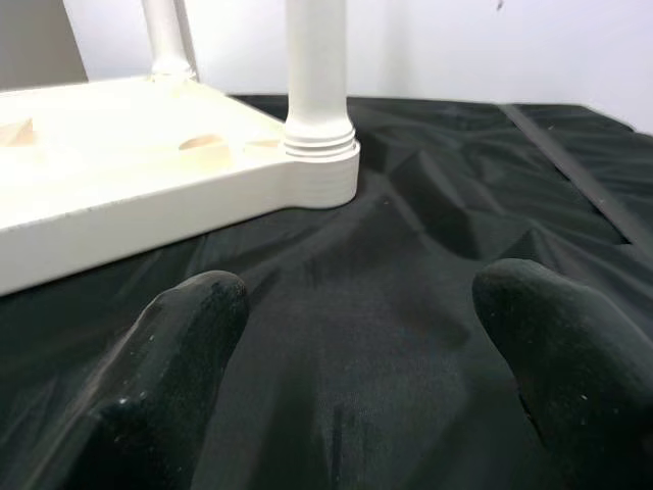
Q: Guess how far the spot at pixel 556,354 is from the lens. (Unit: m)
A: 0.071 metres.
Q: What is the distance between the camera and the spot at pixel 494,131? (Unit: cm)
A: I'd say 42.0 centimetres.
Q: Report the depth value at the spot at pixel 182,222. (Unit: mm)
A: Looks like 240 millimetres.
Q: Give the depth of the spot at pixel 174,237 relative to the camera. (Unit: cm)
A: I'd estimate 24.2 centimetres.
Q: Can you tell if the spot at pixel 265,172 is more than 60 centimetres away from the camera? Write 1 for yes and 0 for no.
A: 0
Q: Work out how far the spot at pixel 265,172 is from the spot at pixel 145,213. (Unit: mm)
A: Roughly 73 millimetres.
